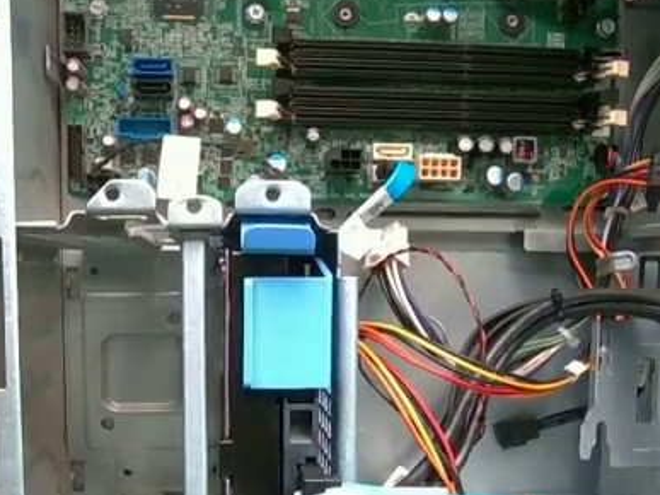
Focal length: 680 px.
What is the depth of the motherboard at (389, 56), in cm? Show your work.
Physical size ≈ 23.4 cm
Endpoints: (62, 56), (609, 56)
Size in the image = 609 − 62 = 547 px
Depth = focal length × physical size ÷ size in the image = 680 × 23.4 ÷ 547 = 29.1 cm
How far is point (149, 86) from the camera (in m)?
0.283
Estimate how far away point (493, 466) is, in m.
0.331
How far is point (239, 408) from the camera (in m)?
0.163
